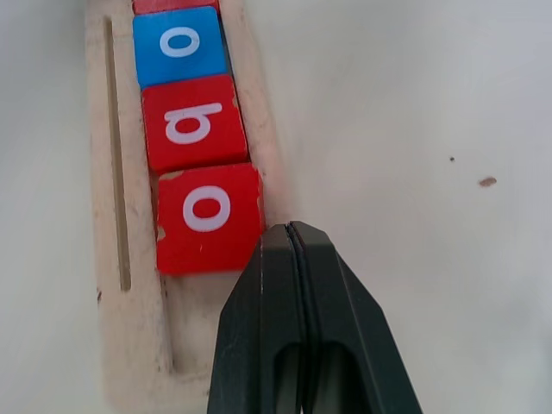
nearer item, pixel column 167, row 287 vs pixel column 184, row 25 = Pixel column 167, row 287
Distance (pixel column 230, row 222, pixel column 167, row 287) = 28 mm
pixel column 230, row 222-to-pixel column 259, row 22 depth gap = 47 mm
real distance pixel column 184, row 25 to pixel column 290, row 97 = 47 mm
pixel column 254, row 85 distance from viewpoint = 124 mm
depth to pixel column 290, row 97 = 133 mm
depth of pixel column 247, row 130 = 117 mm
